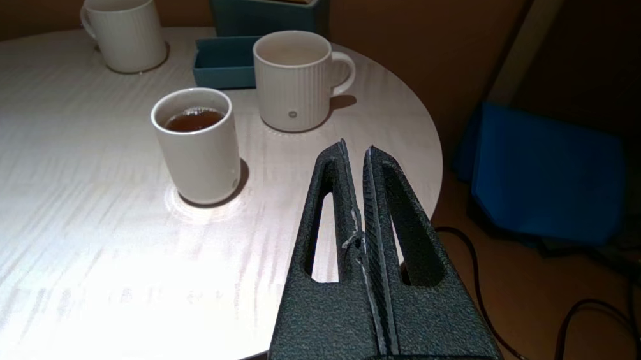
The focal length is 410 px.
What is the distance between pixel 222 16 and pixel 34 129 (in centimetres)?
31.0

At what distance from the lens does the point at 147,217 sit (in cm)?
43.0

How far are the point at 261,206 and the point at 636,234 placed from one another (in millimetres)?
744

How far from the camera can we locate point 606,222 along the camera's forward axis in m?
0.737

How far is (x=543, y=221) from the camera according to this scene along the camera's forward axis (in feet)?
2.418

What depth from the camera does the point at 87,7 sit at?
579mm

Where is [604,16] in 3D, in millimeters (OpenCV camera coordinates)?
(488, -281, 684)

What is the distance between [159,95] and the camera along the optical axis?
0.590 metres

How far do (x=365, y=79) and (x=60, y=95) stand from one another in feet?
1.440

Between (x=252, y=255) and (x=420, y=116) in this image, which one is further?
(x=420, y=116)

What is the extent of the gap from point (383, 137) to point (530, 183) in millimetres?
410

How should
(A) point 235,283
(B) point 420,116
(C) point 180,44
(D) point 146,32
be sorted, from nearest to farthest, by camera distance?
(A) point 235,283, (B) point 420,116, (D) point 146,32, (C) point 180,44

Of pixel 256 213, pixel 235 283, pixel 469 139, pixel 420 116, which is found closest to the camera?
pixel 235 283

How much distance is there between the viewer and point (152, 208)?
44.0 centimetres

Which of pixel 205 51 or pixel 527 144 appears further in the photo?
pixel 527 144

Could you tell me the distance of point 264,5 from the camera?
60.8 centimetres

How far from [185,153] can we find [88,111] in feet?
0.911

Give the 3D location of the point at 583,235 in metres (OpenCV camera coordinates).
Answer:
(0.476, 0.101, 0.730)

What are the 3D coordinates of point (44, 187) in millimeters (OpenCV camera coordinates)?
(-307, 8, 462)

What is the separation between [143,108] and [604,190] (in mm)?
806

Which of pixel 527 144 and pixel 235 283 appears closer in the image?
pixel 235 283

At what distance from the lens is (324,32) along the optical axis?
66.5 centimetres

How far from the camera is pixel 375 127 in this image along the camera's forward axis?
51.4cm
